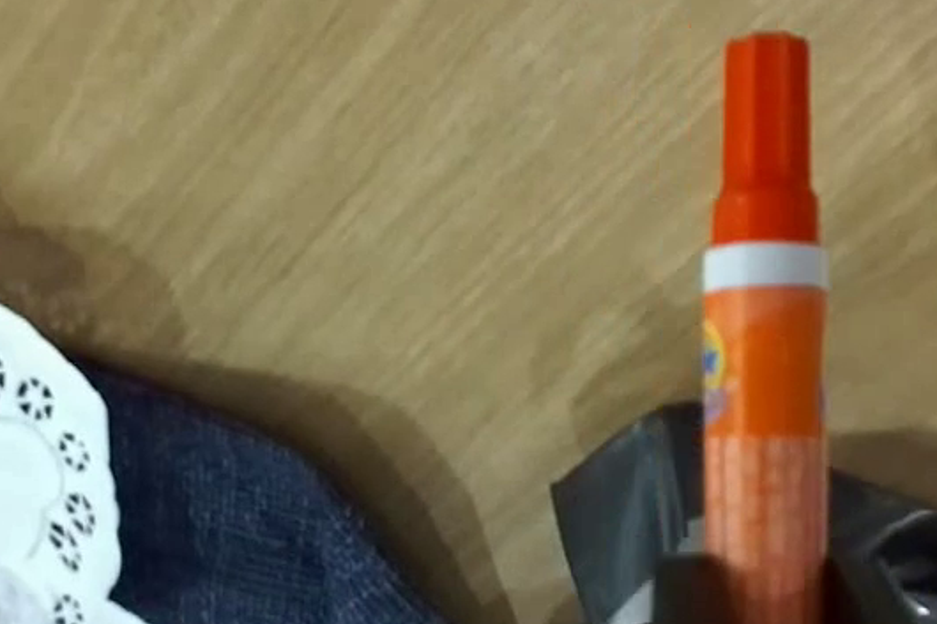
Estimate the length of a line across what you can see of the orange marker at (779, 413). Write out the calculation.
Actual span ≈ 1.5 cm
Endpoints: (706, 413), (822, 413)
Span in pixels = 822 - 706 = 116 px
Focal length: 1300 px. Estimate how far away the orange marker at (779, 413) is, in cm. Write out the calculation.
Distance = focal length · actual span / span in pixels = 1300 · 1.5 / 116 = 16.8 cm
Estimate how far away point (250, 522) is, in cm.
38.0
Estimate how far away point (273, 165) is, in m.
0.333
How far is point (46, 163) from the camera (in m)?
0.336
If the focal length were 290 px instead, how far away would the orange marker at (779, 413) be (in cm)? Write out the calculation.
Distance = focal length · actual span / span in pixels = 290 · 1.5 / 116 = 3.8 cm
